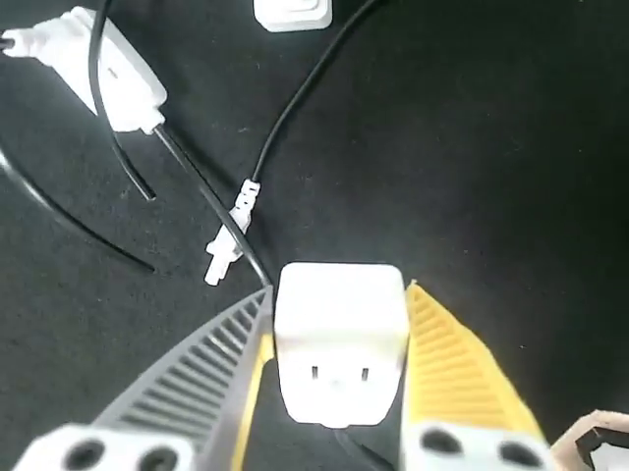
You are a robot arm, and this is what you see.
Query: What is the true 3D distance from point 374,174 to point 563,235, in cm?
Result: That's roughly 8.8 cm.
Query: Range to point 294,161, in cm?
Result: The depth is 21.0 cm.
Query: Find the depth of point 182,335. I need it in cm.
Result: About 24.8 cm.
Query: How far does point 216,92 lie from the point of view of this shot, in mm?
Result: The camera is 207 mm from point 216,92.
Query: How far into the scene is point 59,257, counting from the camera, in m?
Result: Maybe 0.247 m.
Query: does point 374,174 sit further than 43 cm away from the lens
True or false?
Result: false
